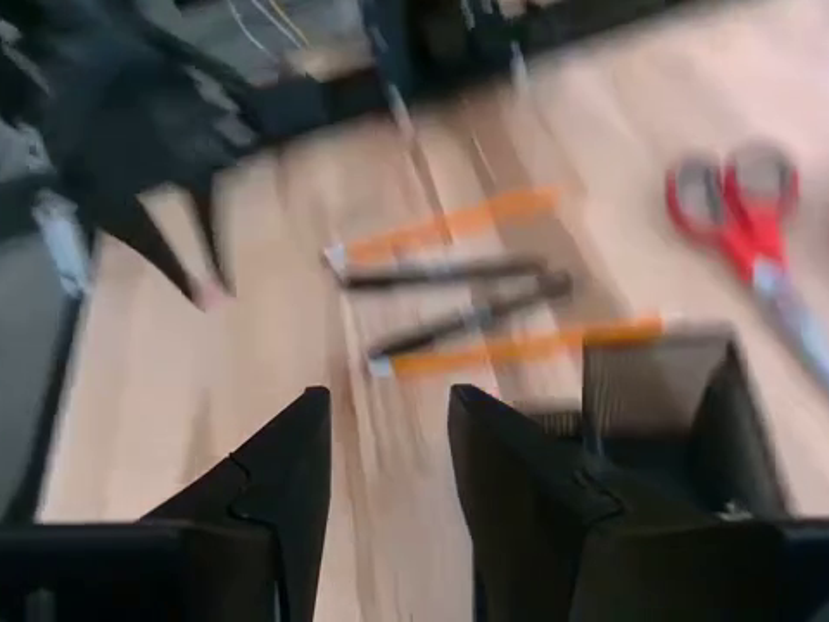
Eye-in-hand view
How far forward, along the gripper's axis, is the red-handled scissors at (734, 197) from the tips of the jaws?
For the fingertips to be even with the red-handled scissors at (734, 197), the arm must advance 25.2 centimeters.
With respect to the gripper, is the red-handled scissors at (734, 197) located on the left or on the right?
From the hand's current position, the red-handled scissors at (734, 197) is to the right.
